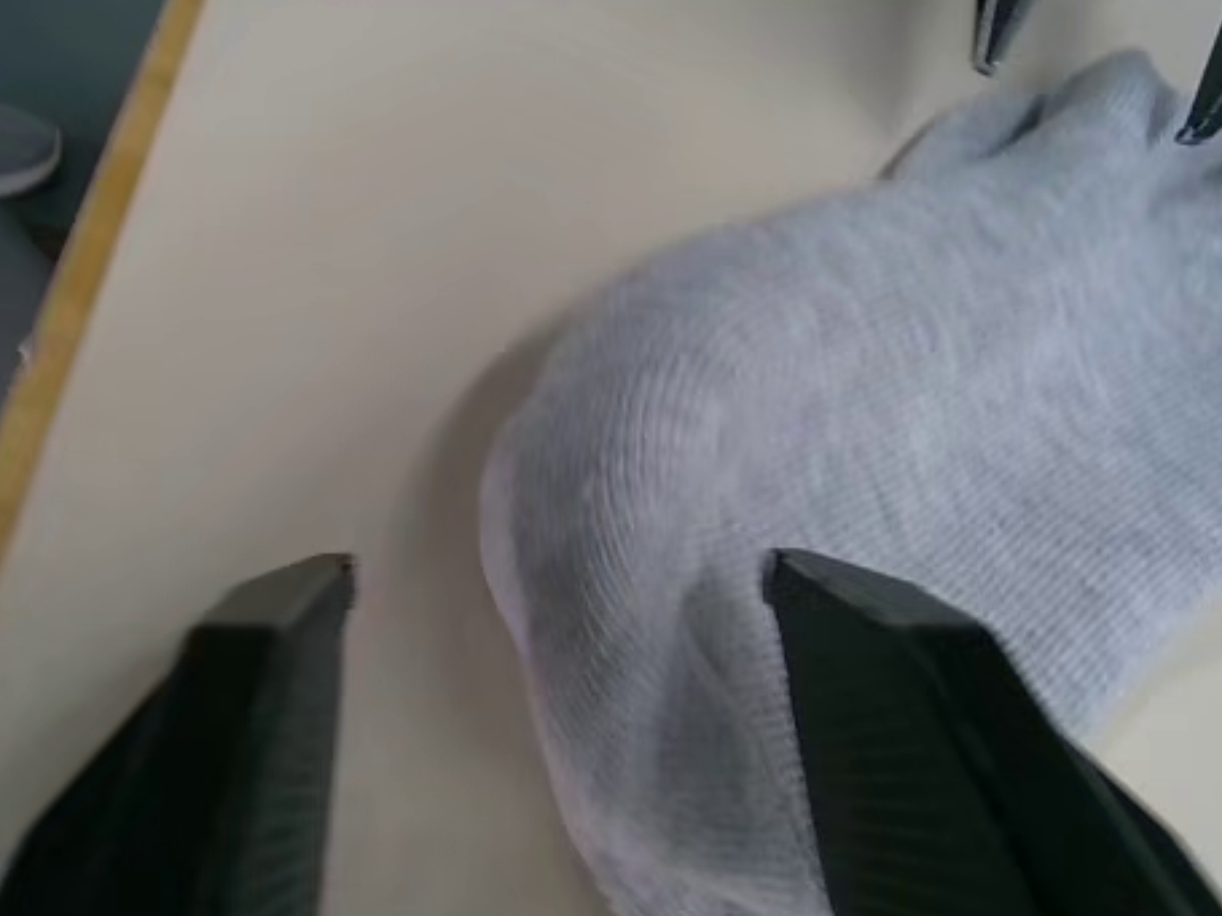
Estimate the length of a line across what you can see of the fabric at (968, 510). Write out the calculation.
Physical size ~ 7.7 cm
Edge pixels: (712, 233), (1125, 681)
Apparent size = sqrt((1125 - 712)**2 + (681 - 233)**2) = 609 px
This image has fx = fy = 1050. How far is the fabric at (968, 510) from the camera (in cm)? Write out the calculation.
Depth = focal length * physical size / apparent size = 1050 * 7.7 / 609 = 13.3 cm
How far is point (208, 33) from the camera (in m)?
0.16
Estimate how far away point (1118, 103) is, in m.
0.17
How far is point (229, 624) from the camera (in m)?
0.08
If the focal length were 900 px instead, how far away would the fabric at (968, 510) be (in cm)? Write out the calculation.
Depth = focal length * physical size / apparent size = 900 * 7.7 / 609 = 11.4 cm
